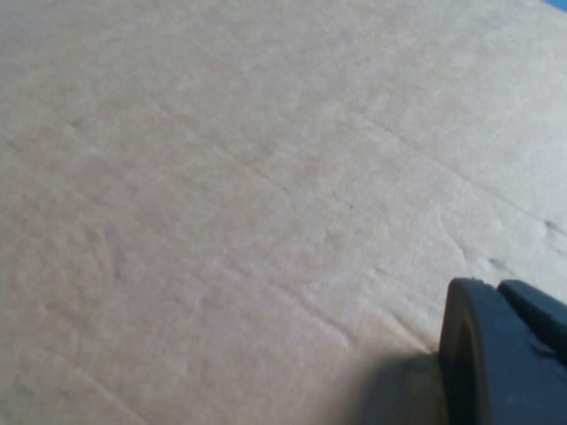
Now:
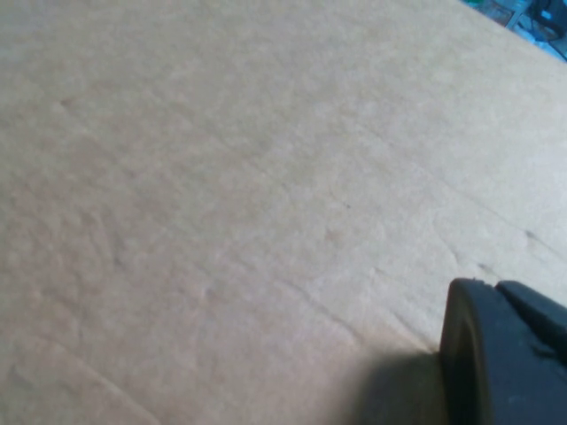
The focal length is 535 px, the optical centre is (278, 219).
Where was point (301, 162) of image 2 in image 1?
[305, 164]
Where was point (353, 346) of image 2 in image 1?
[346, 348]
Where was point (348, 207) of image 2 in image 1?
[351, 207]
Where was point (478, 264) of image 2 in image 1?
[489, 259]
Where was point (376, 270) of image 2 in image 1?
[376, 270]
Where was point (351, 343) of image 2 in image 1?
[344, 345]
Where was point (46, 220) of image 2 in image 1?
[53, 238]
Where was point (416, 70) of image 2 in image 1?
[435, 56]
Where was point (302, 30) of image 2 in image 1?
[314, 27]
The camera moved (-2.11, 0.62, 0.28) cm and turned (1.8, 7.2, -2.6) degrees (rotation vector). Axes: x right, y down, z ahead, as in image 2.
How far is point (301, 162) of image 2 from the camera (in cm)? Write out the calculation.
Same point in image 1: (305, 164)
Lens distortion: small
Without the rotation = (305, 164) rotated by (-1.8, -7.2, 2.6) degrees = (240, 181)
Shift in x = 240 - 301 = -61 px
Pixels from centre = 240 - 278 = -38 px
Depth = (focal length * move right - pixels from centre * move ahead) / shift = (535 * (-2.11) - (-38) * 0.28) / (-61) = (-1128.85 - (-10.64)) / (-61) = -1118.21 / (-61) = 18.3 cm
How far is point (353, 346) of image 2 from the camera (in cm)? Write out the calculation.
Same point in image 1: (346, 348)
Lens distortion: small
Without the rotation = (346, 348) rotated by (-1.8, -7.2, 2.6) degrees = (272, 366)
Shift in x = 272 - 353 = -81 px
Pixels from centre = 272 - 278 = -6 px
Depth = (focal length * move right - pixels from centre * move ahead) / shift = (535 * (-2.11) - (-6) * 0.28) / (-81) = (-1128.85 - (-1.68)) / (-81) = -1127.17 / (-81) = 13.9 cm
